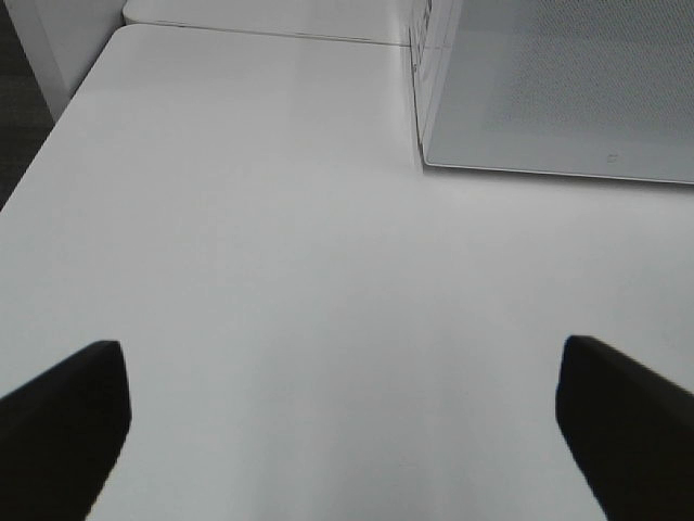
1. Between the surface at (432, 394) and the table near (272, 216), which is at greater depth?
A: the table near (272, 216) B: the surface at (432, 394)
A: the table near (272, 216)
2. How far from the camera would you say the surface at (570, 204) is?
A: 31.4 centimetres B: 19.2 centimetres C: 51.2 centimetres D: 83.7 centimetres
C: 51.2 centimetres
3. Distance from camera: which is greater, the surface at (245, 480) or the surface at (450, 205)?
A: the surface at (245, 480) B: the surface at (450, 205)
B: the surface at (450, 205)
